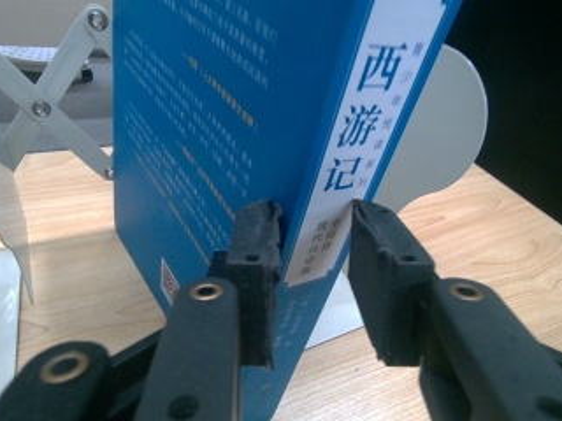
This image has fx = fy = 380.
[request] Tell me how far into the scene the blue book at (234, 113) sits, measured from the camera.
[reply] around 102 millimetres
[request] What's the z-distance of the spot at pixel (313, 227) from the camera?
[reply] around 91 millimetres
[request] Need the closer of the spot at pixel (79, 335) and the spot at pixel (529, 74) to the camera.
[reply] the spot at pixel (79, 335)
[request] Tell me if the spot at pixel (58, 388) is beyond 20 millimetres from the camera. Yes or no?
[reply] yes
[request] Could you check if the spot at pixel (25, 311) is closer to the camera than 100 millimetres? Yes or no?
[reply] no
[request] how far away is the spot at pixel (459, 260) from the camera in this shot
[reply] around 335 millimetres
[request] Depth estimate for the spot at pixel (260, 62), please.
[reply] around 88 millimetres
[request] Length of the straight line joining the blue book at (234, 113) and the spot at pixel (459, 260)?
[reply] around 296 millimetres
